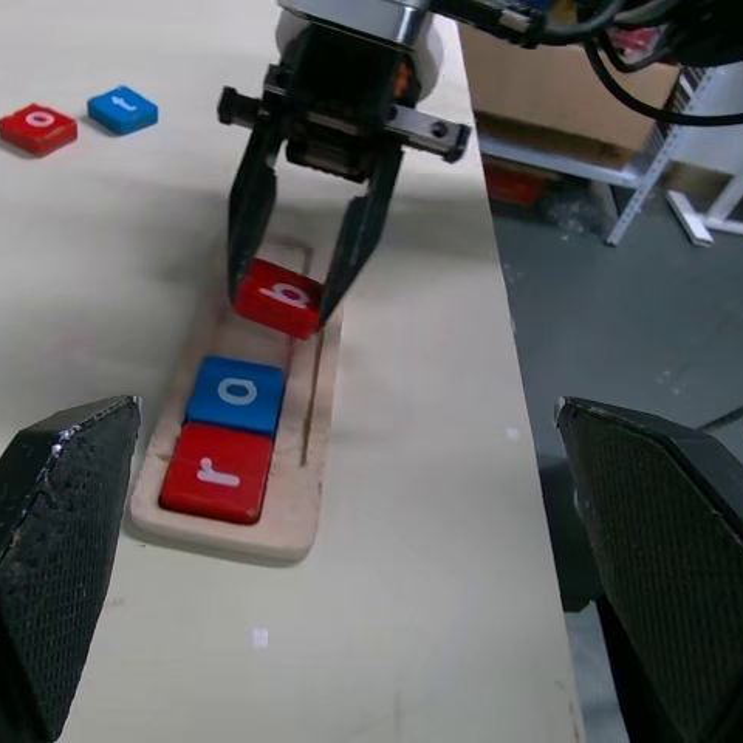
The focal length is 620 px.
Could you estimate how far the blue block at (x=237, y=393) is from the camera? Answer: 234 millimetres.
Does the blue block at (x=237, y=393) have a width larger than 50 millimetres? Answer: Nope.
